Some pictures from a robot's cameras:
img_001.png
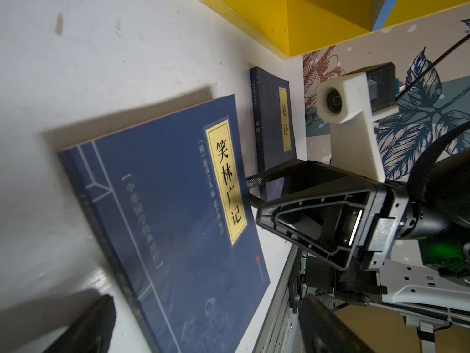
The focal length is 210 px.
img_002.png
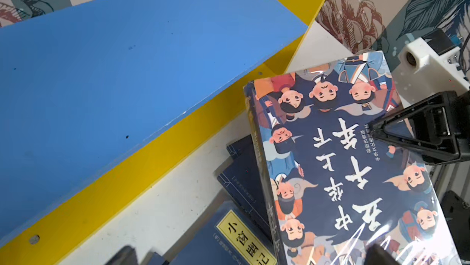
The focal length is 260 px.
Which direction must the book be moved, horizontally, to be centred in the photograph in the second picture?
left
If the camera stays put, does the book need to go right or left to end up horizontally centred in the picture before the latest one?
right
